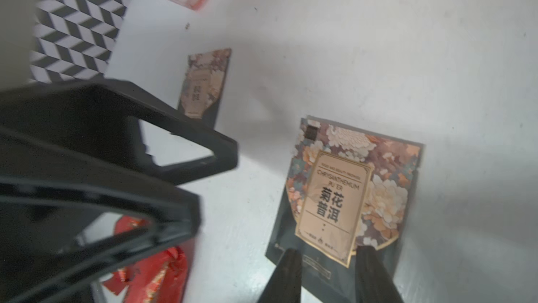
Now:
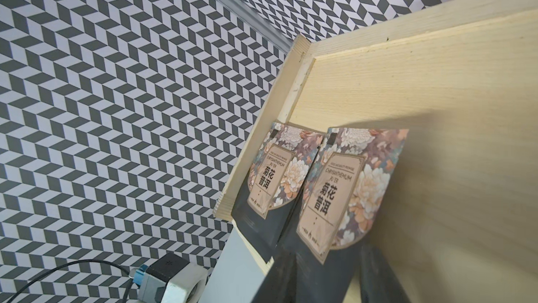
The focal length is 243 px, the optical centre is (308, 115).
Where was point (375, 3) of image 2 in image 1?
out of view
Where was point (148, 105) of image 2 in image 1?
out of view
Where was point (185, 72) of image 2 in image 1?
out of view
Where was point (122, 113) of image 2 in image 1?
out of view
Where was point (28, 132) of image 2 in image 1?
out of view
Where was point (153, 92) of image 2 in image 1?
out of view
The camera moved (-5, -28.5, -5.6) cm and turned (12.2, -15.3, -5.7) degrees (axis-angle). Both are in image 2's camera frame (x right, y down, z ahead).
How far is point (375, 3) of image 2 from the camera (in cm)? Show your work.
In image 1: out of view, so can't triangulate
Depth: about 39.8 cm
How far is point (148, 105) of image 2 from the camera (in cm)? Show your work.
In image 1: out of view, so can't triangulate
Depth: about 58.2 cm
